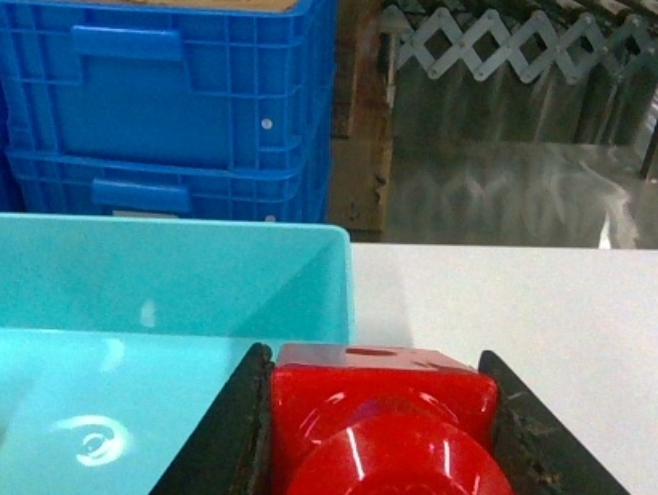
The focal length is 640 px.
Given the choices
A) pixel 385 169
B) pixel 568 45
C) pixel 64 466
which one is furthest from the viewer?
pixel 568 45

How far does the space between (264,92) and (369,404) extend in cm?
54.9

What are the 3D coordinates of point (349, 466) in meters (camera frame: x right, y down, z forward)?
(0.002, 0.024, 0.071)

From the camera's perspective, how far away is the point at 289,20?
568 millimetres

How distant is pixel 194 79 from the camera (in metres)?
0.60

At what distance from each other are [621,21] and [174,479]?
163.5cm

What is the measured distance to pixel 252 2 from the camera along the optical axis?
0.66 m

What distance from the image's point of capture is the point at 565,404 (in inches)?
18.65

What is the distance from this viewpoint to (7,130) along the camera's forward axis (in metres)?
0.67

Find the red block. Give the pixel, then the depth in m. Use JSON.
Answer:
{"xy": [390, 473], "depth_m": 0.070}

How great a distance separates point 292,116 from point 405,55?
0.91 m

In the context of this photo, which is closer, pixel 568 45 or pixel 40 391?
pixel 40 391

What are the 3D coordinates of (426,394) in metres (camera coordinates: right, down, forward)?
(0.013, 0.019, 0.086)

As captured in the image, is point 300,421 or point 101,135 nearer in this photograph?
point 300,421

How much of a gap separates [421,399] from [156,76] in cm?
57.6

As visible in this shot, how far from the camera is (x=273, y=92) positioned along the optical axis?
0.60m

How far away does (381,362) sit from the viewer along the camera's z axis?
0.298 ft

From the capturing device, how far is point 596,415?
1.534 ft
